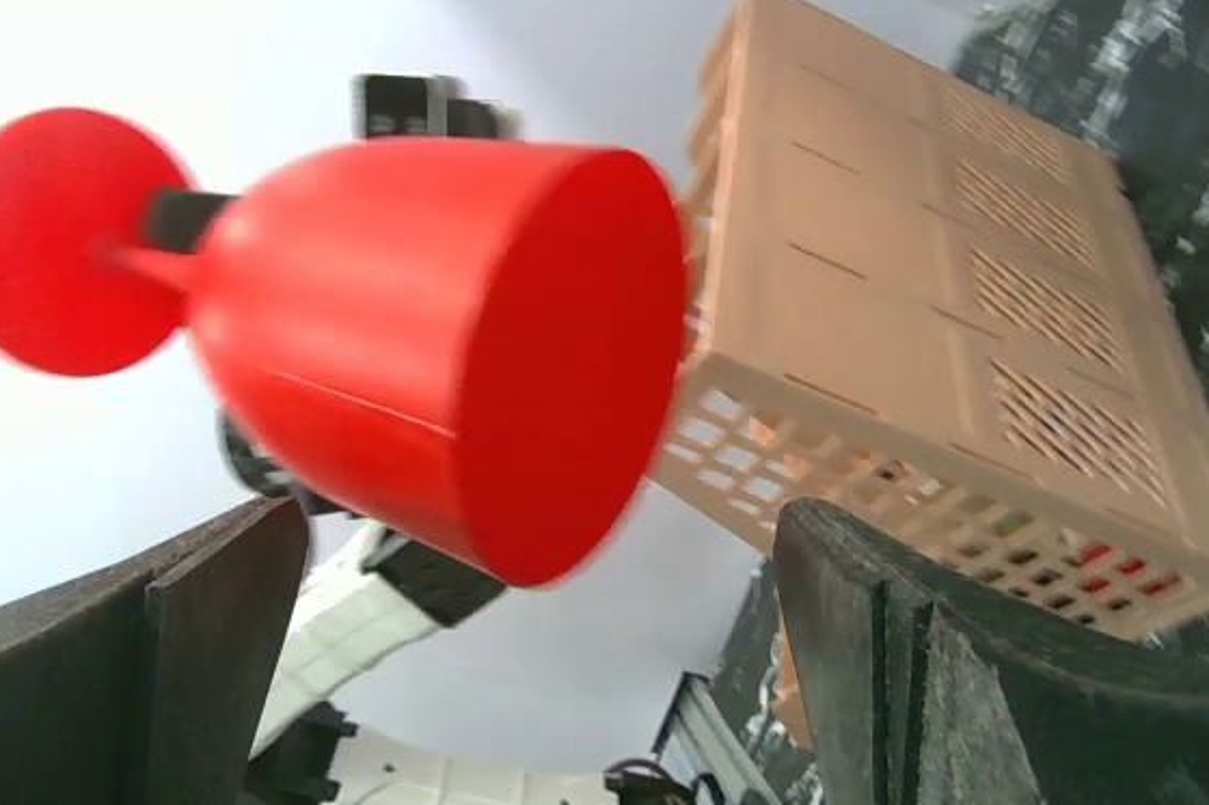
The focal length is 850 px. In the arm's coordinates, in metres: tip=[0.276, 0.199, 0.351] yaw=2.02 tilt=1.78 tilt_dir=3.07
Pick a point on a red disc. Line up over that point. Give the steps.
Red disc: at (55, 190)
Spot straight below the gripper: (531, 511)
Gap right in the picture ≈ -0.007 m
Gap up in the picture ≈ 0.101 m
Picture right, in the arm's axes = (cos(yaw), sin(yaw)) = (cos(2.02), sin(2.02)) = (-0.434, 0.901)
Picture up, in the arm's axes = (-sin(yaw), cos(yaw)) = (-0.901, -0.434)
Move = gap right × picture right + gap up × picture up = -0.007 × (-0.434, 0.901) + 0.101 × (-0.901, -0.434) = (-0.088, -0.050) m
Goal = tip + move = (0.276, 0.199) + (-0.088, -0.050) = (0.188, 0.149) m
Length of the move = √((-0.088)² + (-0.050)²) = 0.101 m
Lined up to begin with (within 0.02 m)? 0.101 ≥ 0.02, so no
